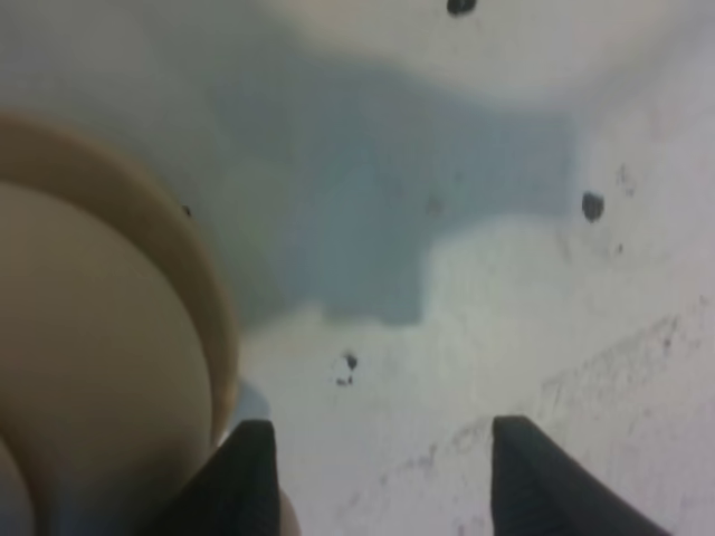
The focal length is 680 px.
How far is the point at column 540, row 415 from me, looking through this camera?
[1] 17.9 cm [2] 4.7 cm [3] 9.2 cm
1

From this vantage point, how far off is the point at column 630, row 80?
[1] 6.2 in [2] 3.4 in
1

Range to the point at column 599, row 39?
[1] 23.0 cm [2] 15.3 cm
2

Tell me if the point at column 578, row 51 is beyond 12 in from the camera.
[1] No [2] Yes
1

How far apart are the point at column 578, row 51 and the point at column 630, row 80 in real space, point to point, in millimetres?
14 mm

